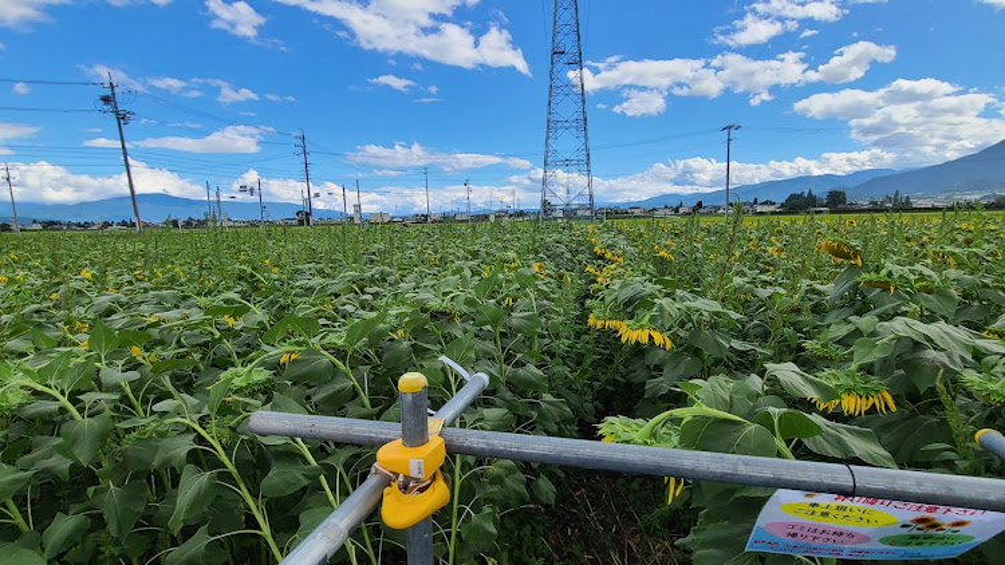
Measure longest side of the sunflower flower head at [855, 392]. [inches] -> 8.6 in.
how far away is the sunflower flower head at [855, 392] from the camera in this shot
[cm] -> 143.8 cm.
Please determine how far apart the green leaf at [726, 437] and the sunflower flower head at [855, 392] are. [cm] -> 54.1 cm.
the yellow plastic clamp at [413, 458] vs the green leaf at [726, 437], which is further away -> The green leaf.
